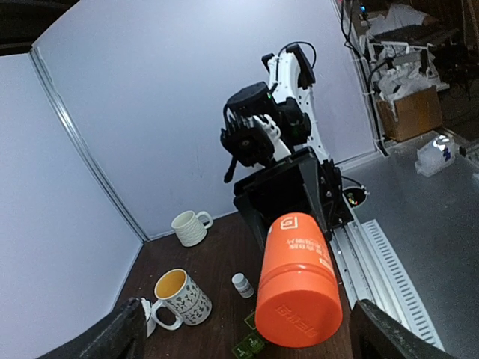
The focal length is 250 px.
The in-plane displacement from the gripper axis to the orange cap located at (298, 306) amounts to 2.7 cm right and 2.3 cm down.
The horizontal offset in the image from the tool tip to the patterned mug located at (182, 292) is 13.7 cm left.
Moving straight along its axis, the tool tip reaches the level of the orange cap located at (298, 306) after 2.4 cm.
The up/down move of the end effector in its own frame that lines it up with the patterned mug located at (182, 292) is 31.0 cm down.
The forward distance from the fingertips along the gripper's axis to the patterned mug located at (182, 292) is 28.5 cm.
